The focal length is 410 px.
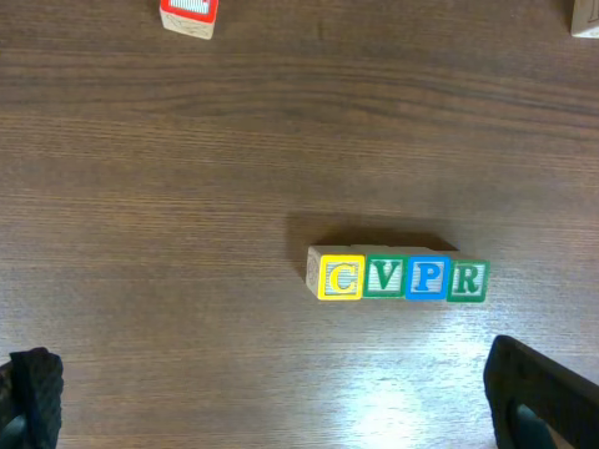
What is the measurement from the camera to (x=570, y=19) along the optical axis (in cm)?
31.2

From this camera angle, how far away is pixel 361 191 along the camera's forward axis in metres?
0.29

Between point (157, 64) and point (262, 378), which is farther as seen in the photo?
point (262, 378)

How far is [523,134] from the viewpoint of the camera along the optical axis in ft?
1.04

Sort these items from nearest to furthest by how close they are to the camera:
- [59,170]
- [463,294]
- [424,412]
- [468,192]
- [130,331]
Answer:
[59,170]
[130,331]
[463,294]
[468,192]
[424,412]

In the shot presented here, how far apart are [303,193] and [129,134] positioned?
12.2 centimetres

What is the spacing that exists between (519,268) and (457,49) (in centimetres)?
17.4

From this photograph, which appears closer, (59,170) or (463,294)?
(59,170)

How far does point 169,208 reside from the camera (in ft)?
0.86

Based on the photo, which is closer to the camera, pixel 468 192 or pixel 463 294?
pixel 463 294

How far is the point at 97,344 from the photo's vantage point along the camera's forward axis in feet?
0.86

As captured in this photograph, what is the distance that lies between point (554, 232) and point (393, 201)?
5.49 inches

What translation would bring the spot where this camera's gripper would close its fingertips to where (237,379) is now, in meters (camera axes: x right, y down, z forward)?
(-0.035, 0.079, 0.197)

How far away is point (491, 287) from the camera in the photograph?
0.33 metres

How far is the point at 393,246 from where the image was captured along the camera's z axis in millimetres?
305

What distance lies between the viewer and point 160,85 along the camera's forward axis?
0.25 m

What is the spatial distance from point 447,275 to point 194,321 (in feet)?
0.58

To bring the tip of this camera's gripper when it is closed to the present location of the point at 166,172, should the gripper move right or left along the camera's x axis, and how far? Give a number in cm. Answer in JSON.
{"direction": "left", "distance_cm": 7.7}

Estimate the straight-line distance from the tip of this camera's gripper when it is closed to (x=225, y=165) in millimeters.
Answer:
191

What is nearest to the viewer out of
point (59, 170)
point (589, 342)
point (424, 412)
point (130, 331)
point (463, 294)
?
point (59, 170)

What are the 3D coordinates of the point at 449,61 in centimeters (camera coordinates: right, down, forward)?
(10.5, -11.4, 29.4)

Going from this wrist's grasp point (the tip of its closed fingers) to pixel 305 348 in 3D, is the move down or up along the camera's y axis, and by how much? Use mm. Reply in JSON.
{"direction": "down", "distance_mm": 58}

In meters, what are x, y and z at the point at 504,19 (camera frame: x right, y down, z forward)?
(0.144, -0.145, 0.299)

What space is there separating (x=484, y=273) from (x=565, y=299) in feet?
0.36

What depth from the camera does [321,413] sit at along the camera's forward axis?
0.31 metres

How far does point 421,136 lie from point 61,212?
0.25 metres

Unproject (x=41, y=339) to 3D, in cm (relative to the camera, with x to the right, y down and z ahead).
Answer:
(-17.2, 7.7, 25.4)
